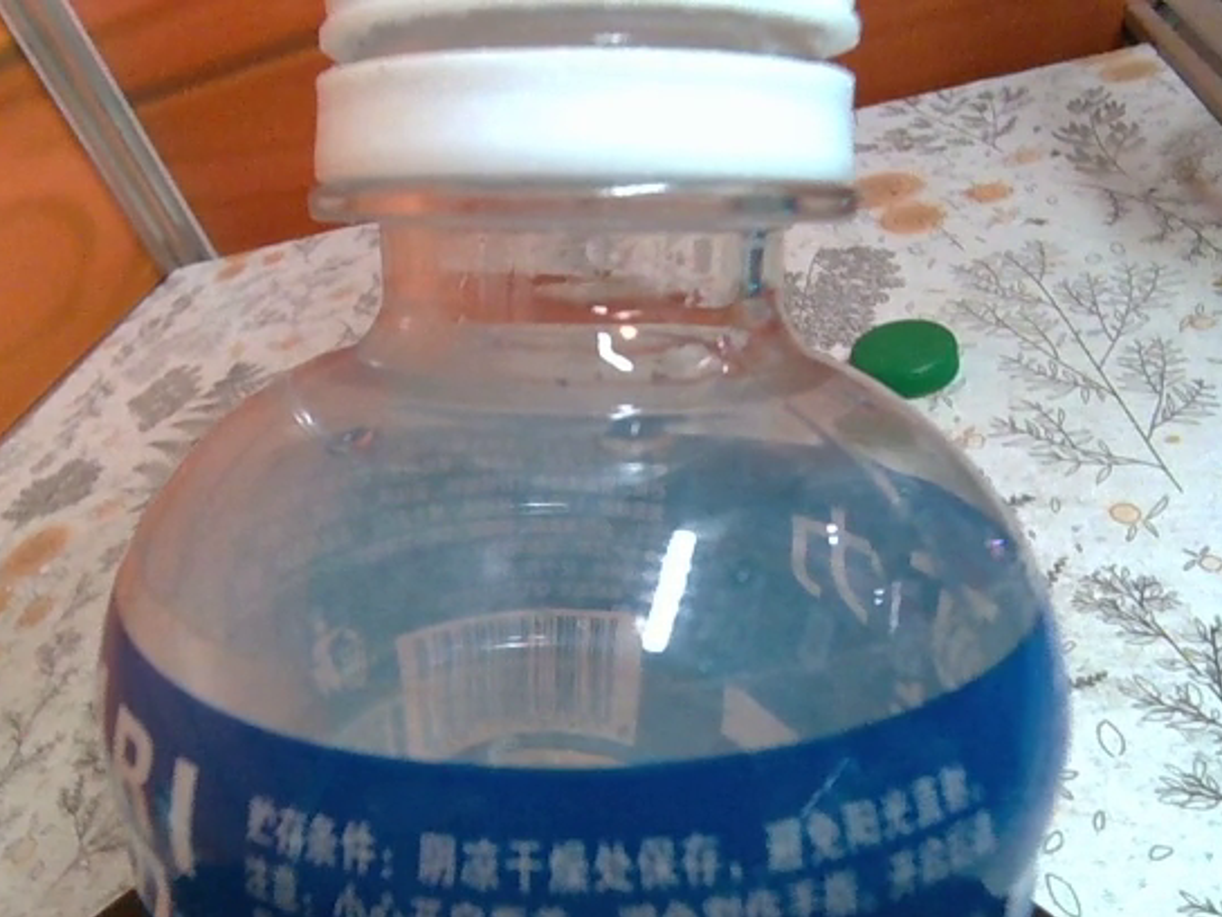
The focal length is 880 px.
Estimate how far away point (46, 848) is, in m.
0.300
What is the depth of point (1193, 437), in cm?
27.8
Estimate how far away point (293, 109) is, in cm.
67.7
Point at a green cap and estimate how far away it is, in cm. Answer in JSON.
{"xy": [913, 358], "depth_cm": 33.4}
